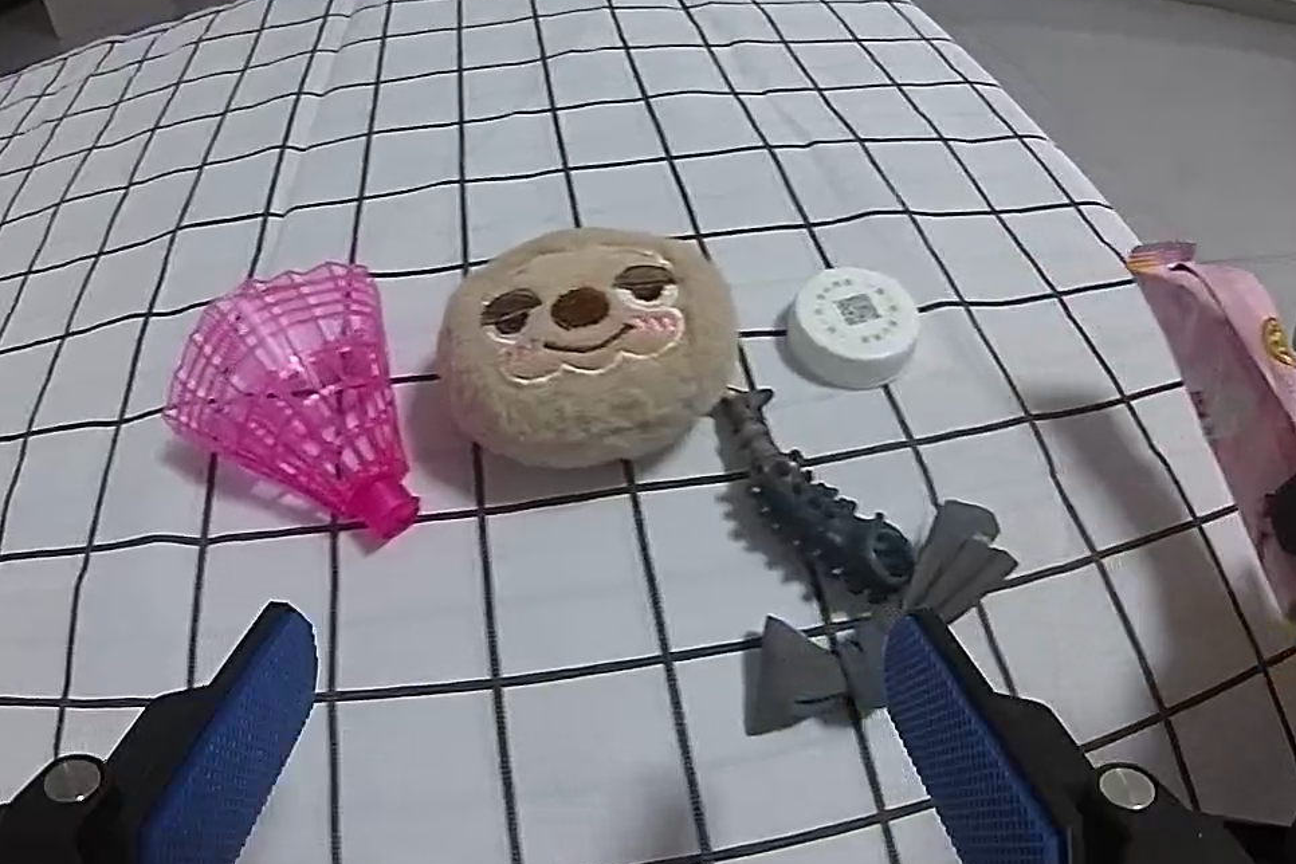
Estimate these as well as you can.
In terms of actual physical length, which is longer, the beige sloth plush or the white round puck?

The beige sloth plush

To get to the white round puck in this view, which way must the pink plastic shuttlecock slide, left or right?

Right

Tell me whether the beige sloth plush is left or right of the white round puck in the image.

Left

